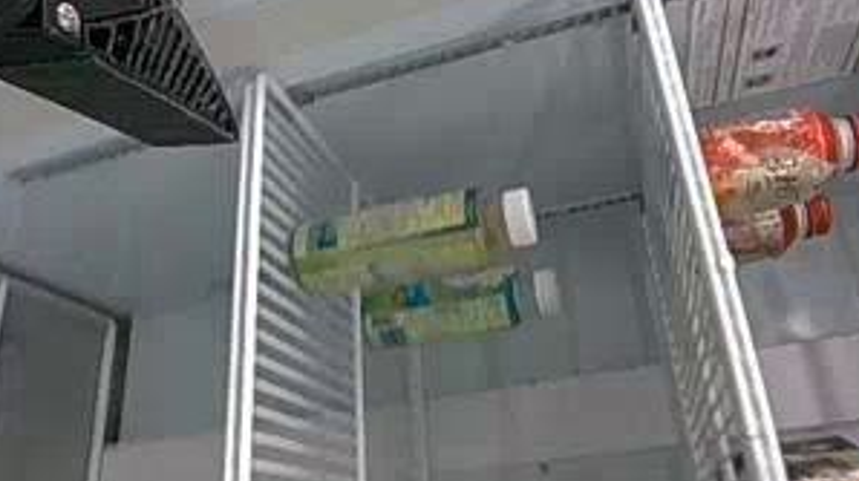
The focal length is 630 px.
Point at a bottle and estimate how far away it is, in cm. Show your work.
Position in the image: (407, 240)
Edges: (296, 264), (533, 217)
Size in the image = sqrt((533 - 296)^2 + (264 - 217)^2) = 242 px
Real size ≈ 17.7 cm
Depth = focal length * real size / size in the image = 630 * 17.7 / 242 = 46.1 cm
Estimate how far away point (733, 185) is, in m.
0.413
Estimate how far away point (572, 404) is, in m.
0.671
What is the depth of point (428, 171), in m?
0.625
